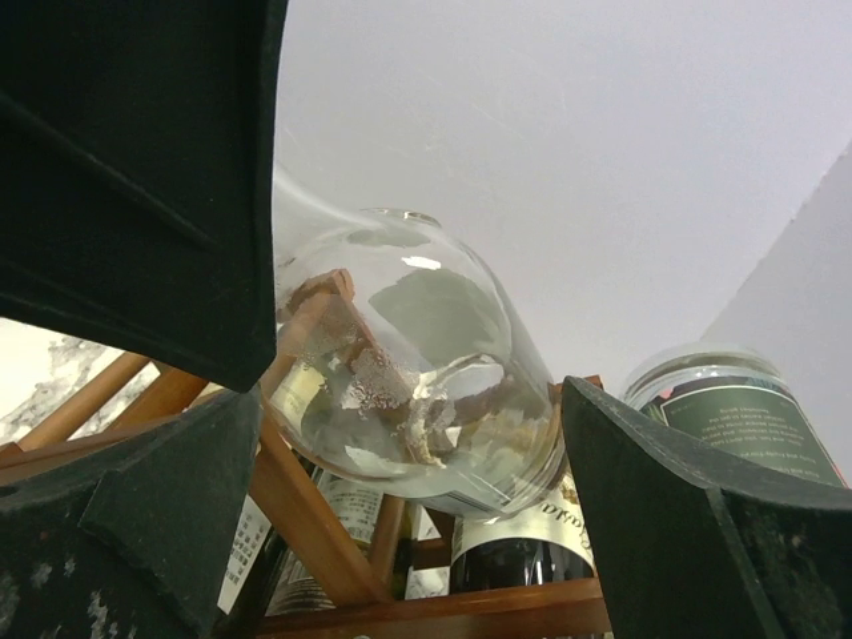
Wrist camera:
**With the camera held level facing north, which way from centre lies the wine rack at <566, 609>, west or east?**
east

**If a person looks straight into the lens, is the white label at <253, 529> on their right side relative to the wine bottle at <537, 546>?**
yes

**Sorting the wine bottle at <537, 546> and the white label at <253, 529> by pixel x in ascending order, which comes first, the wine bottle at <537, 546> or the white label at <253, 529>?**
the white label

